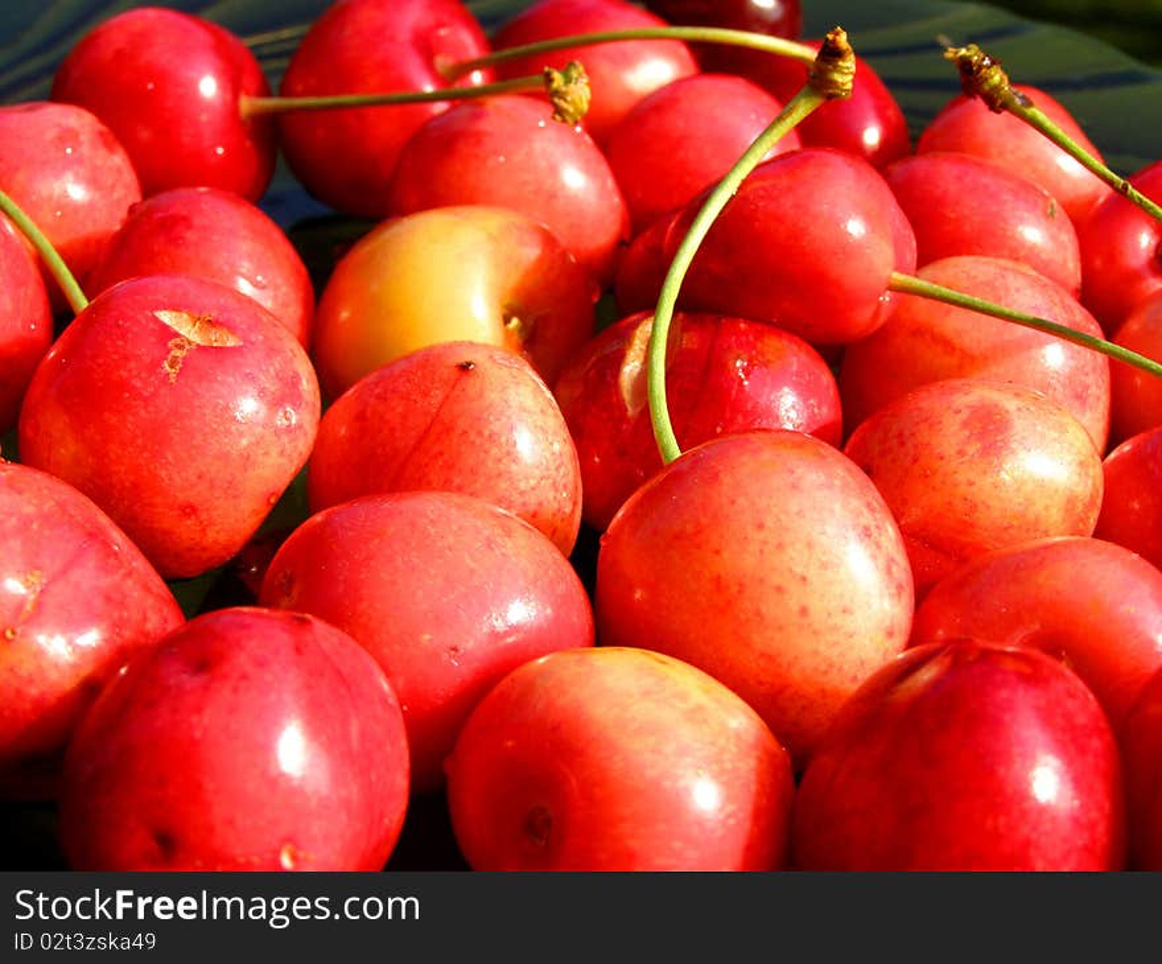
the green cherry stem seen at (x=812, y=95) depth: 187 millimeters
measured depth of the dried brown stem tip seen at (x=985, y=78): 193 millimeters
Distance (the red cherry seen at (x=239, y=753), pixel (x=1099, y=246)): 116 millimeters
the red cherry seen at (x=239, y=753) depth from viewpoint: 135 millimeters
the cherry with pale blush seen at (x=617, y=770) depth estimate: 140 millimeters
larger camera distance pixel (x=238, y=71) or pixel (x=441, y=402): Pixel (x=238, y=71)
